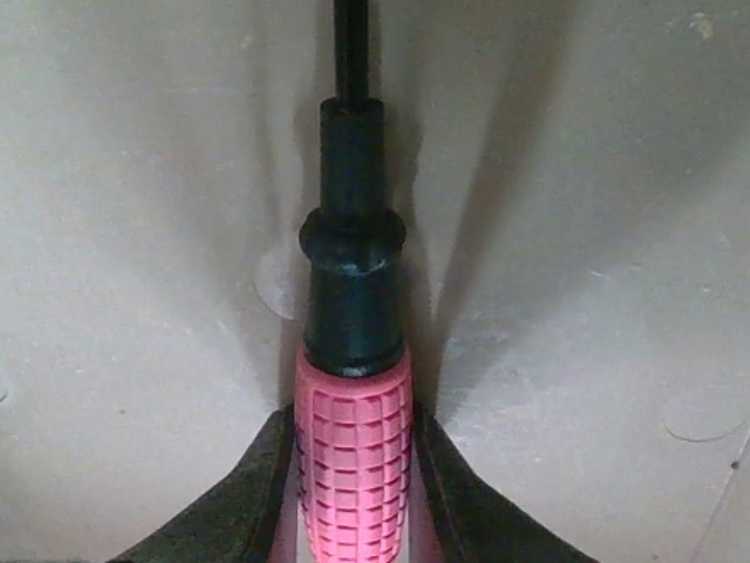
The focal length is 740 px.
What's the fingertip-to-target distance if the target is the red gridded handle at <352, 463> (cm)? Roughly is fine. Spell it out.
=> Two centimetres
